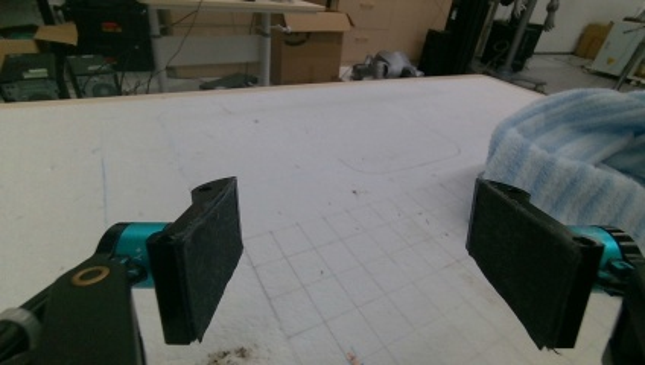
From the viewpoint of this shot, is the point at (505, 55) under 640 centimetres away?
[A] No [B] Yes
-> B
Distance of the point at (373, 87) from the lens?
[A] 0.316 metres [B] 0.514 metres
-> B
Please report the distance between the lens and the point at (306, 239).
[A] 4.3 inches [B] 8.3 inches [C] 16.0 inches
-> B
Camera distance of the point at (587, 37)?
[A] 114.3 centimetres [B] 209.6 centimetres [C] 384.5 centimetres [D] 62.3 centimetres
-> C
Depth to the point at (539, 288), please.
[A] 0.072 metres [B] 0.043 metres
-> A
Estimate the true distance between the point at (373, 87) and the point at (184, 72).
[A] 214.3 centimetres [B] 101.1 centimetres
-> A
